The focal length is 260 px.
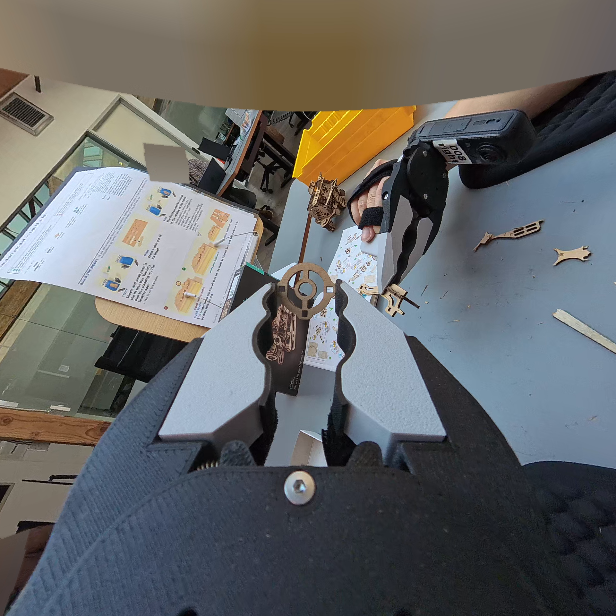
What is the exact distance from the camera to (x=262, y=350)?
0.336 feet

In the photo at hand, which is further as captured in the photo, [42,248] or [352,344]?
[42,248]

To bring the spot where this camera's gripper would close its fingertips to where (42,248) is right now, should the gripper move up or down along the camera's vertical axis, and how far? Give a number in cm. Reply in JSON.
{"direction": "up", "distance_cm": 9.5}

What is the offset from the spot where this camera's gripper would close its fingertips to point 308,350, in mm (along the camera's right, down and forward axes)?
(1, 96, 342)

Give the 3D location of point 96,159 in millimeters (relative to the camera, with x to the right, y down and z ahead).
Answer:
(-3211, -2260, 3928)

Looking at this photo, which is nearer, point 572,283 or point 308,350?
point 572,283

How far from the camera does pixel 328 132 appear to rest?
74.1 cm

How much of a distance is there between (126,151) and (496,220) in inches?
216.09

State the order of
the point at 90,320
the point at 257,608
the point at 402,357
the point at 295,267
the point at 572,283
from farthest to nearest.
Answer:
the point at 90,320 → the point at 572,283 → the point at 295,267 → the point at 402,357 → the point at 257,608

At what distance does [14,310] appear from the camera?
3275 millimetres

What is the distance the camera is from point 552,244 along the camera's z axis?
10.59 inches

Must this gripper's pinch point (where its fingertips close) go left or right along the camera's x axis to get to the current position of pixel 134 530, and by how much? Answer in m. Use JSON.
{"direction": "left", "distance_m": 0.030}

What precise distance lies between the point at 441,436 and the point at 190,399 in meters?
0.066

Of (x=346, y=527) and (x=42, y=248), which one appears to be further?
(x=42, y=248)

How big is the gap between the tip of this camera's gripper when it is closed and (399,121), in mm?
551

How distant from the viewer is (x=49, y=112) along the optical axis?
11.594 ft

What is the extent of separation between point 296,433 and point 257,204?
4.252m

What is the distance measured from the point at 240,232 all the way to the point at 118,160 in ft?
16.514

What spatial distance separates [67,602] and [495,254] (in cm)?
38.9

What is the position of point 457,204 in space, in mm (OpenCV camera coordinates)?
(218, -151, 377)

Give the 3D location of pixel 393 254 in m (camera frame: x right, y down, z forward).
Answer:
(0.090, -0.056, 0.270)

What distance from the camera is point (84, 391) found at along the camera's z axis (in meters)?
3.466

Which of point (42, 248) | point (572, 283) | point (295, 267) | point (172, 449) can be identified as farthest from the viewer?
point (42, 248)

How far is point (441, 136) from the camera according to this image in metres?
0.255

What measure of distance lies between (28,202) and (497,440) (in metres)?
5.164

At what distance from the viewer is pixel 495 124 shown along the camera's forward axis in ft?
0.699

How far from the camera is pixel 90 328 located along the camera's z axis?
3.657 meters
